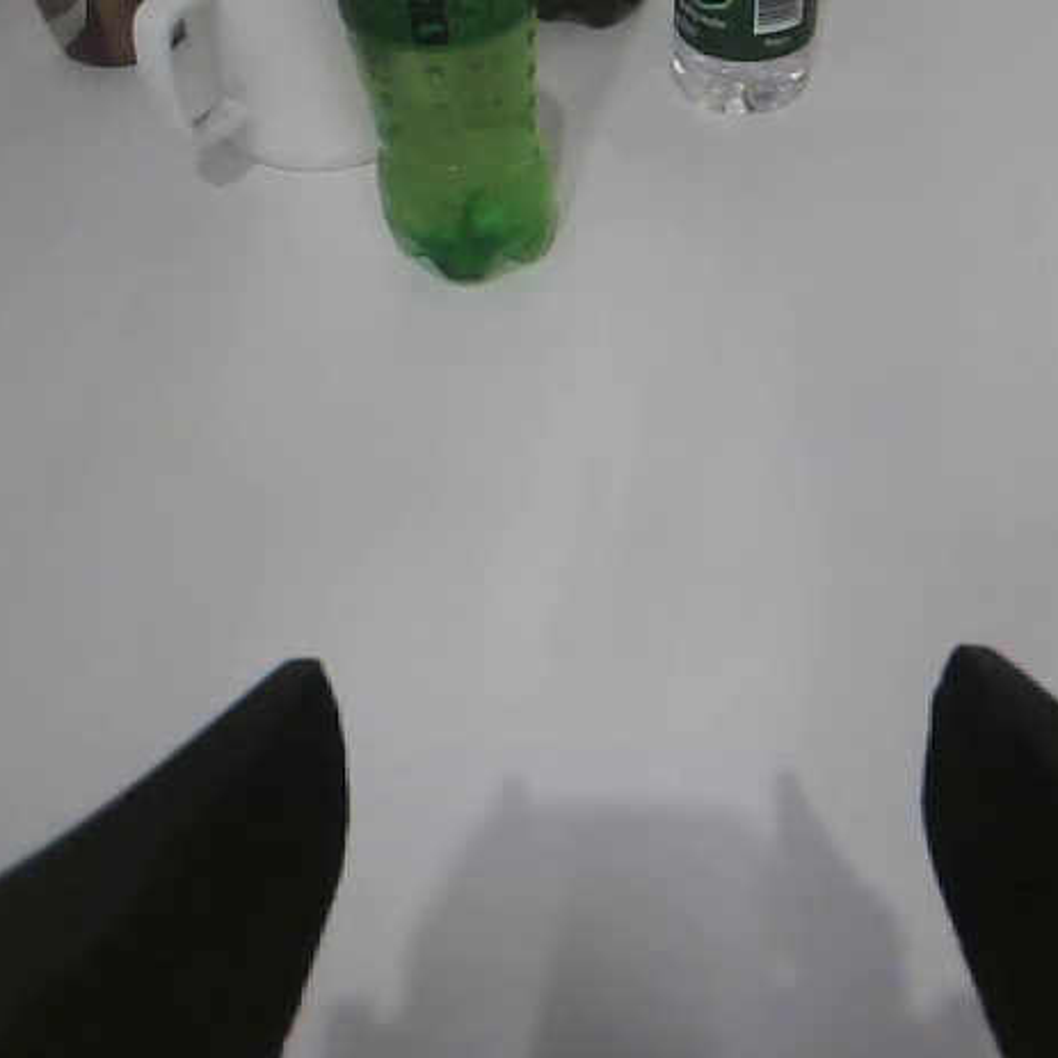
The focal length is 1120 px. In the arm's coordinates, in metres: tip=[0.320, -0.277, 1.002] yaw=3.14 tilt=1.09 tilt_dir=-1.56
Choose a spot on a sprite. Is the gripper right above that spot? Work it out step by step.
Sprite: pixel (455, 126)
Spot straight below the gripper: (660, 1042)
Gap right in the image ≈ -0.050 m
Gap up in the image ≈ 0.229 m
Image right, in the arm's axes = (cos(yaw), sin(yaw)) = (cos(3.14), sin(3.14)) = (-1.000, 0.002)
Image up, in the arm's axes = (-sin(yaw), cos(yaw)) = (-0.002, -1.000)
Move = gap right × image right + gap up × image up = -0.050 × (-1.000, 0.002) + 0.229 × (-0.002, -1.000) = (0.050, -0.229) m
Goal = tip + move = (0.320, -0.277) + (0.050, -0.229) = (0.370, -0.506) m
Length of the move = √(0.050² + (-0.229)²) = 0.234 m
Lined up (within 0.02 m)? 0.234 ≥ 0.02, so no
